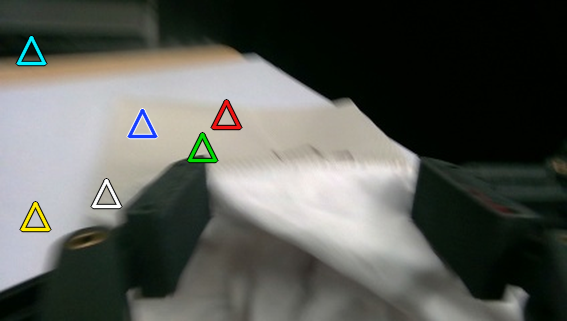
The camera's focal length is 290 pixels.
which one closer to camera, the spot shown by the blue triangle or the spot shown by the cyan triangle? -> The spot shown by the blue triangle
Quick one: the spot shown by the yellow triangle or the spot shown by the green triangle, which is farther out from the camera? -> The spot shown by the green triangle
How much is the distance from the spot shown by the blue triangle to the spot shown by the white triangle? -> Approximately 9.6 cm
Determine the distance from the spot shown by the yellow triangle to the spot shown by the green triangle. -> Approximately 14.4 cm
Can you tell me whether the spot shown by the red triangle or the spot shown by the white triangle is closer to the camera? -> The spot shown by the white triangle
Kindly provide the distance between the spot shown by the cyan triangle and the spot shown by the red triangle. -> Approximately 147.6 cm
